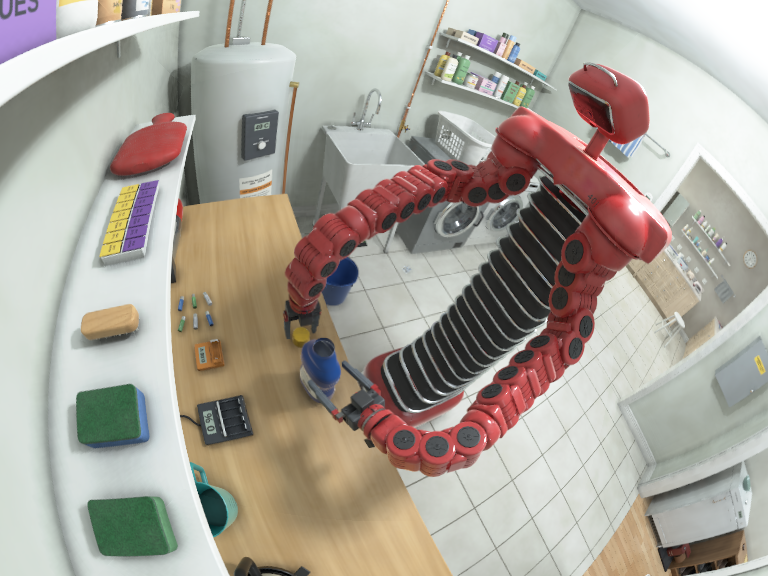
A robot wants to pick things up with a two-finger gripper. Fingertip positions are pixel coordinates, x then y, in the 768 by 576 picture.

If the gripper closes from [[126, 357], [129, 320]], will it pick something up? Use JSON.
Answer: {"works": false, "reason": "finger_hits_object"}

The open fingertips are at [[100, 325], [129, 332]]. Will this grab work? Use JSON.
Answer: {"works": false, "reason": "too_narrow"}

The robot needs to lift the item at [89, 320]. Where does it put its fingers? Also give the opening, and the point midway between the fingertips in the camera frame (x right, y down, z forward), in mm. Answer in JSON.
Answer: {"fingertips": [[131, 346], [137, 306]], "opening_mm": 65, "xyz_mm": [-341, 52, 302]}

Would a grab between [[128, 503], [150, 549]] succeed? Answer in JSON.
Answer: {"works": false, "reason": "too_narrow"}

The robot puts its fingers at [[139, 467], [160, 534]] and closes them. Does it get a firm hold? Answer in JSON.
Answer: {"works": false, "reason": "finger_hits_object"}

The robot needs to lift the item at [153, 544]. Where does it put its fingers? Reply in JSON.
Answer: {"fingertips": [[125, 489], [146, 562]]}

